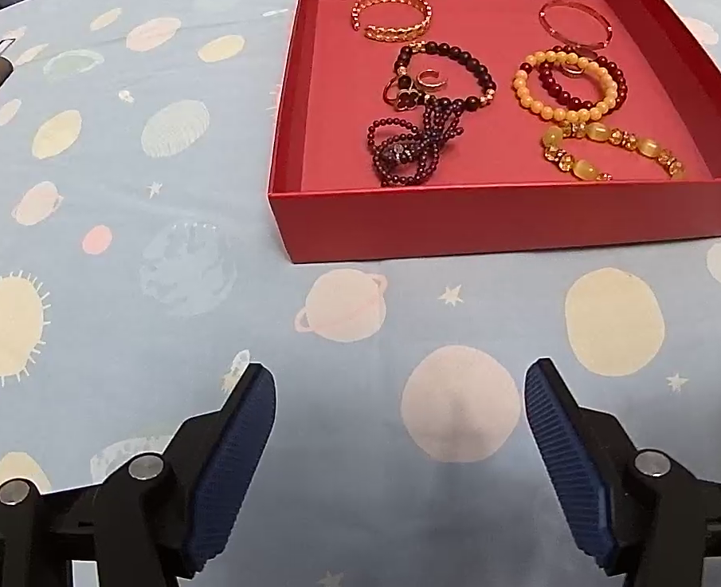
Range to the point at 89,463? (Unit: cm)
About 18.9 cm

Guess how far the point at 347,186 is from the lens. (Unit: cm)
About 23.8 cm

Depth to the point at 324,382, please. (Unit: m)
About 0.198 m

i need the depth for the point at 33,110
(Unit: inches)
About 11.9 in

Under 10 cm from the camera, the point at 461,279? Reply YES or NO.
NO

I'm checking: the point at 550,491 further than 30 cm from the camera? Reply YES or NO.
NO

